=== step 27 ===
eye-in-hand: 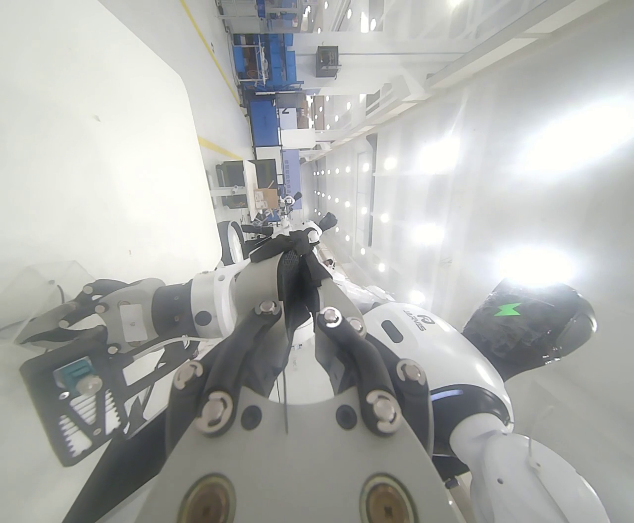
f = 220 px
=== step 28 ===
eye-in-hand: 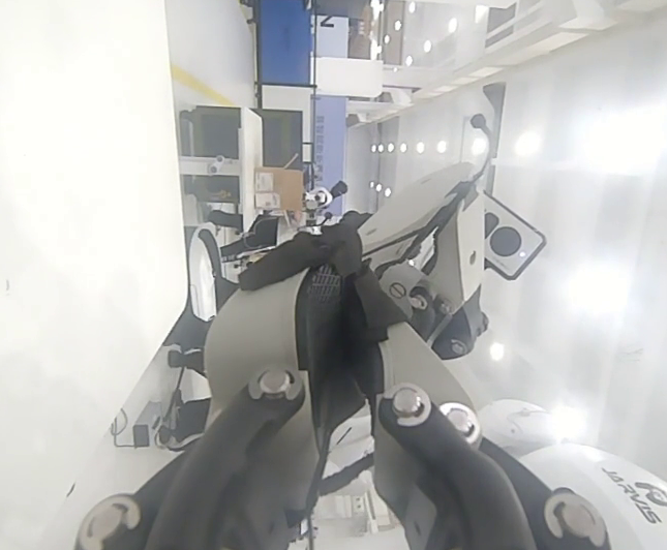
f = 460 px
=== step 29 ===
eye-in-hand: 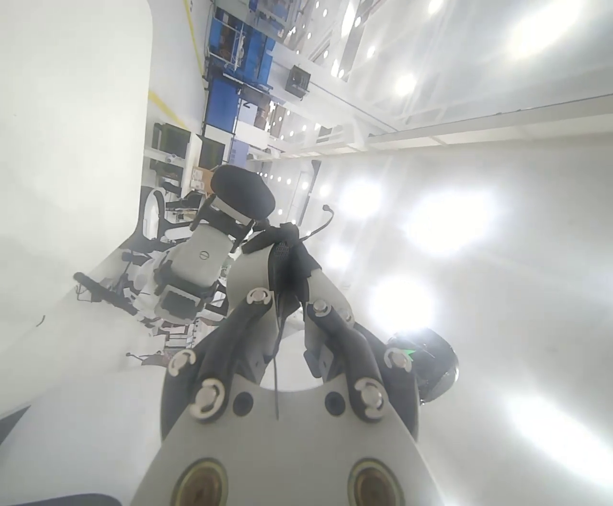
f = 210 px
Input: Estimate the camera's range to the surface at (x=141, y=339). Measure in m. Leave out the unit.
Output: 3.86
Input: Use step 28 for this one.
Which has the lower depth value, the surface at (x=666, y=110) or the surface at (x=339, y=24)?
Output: surface at (x=666, y=110)
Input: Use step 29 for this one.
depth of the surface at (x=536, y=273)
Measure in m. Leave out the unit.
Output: 2.63
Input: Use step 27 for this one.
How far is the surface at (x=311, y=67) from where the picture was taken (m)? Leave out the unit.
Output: 4.47
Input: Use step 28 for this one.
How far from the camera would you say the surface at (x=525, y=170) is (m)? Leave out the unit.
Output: 5.84
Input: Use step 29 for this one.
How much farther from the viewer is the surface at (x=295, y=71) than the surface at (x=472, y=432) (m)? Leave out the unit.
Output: 1.28
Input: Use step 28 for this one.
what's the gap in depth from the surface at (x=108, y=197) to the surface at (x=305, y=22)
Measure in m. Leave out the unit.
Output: 5.10
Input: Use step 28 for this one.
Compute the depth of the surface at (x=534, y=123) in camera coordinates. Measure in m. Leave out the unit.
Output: 5.72
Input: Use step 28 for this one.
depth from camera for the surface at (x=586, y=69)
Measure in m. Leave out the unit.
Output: 4.99
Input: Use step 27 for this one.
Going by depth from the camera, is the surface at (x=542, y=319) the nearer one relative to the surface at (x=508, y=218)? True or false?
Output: True.
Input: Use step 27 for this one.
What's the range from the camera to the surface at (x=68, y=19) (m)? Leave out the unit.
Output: 0.30
